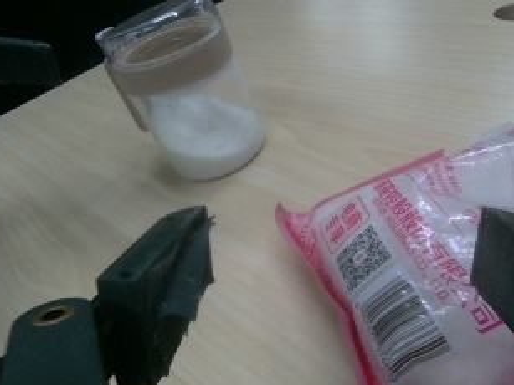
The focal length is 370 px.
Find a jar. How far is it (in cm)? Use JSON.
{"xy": [186, 101], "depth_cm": 23.5}
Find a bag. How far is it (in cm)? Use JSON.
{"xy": [424, 238], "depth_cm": 12.9}
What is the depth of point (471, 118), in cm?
26.3
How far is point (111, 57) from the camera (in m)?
0.24
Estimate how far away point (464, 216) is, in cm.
12.9
